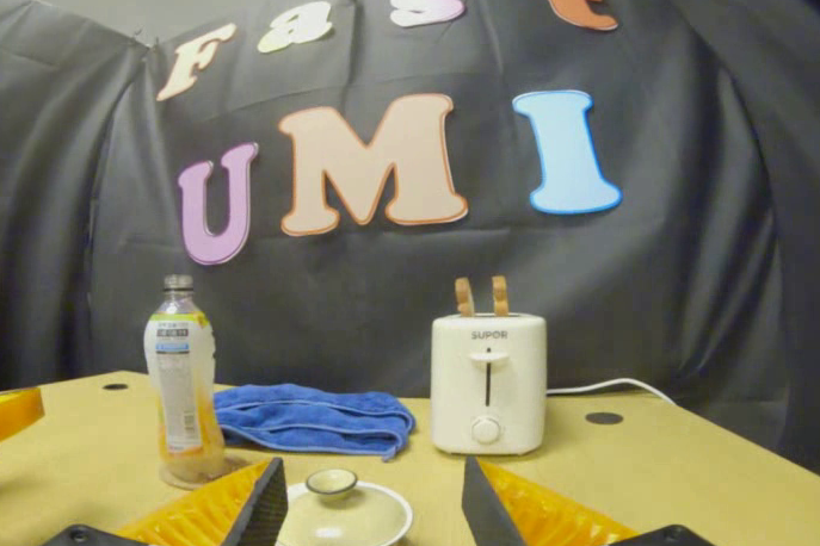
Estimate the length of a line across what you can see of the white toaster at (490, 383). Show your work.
Actual span ≈ 13.7 cm
Opposite edges: (431, 383), (546, 383)
Span in pixels = 546 − 431 = 115 px
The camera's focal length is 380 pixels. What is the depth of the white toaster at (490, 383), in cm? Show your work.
Depth = focal length × actual span / span in pixels = 380 × 13.7 / 115 = 45.3 cm
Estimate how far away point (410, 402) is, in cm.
72.3
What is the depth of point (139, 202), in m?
0.883
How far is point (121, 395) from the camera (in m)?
0.649
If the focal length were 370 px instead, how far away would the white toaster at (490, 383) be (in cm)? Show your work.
Depth = focal length × actual span / span in pixels = 370 × 13.7 / 115 = 44.1 cm
